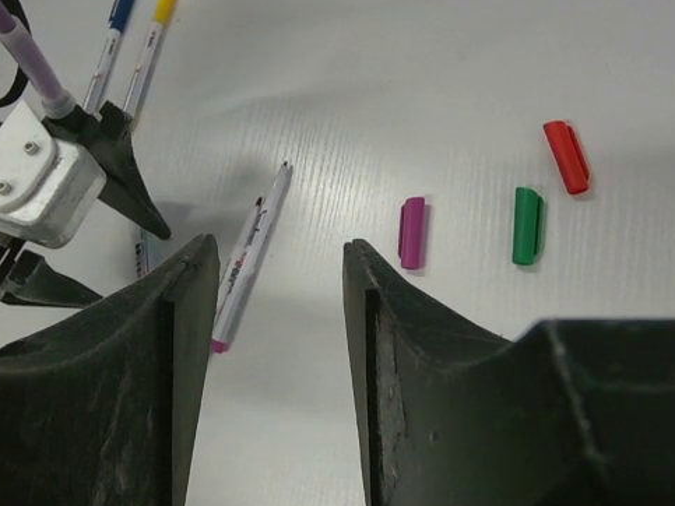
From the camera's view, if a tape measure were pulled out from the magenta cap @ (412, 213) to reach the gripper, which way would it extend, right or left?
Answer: left
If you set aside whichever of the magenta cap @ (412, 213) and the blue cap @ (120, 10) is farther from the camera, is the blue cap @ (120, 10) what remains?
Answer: no
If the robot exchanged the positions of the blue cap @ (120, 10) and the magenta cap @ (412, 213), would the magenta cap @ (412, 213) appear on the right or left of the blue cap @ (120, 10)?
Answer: left
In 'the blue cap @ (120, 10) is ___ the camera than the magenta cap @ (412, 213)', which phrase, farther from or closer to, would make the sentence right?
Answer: farther from
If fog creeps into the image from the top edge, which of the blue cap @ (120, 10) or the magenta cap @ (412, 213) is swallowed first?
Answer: the blue cap
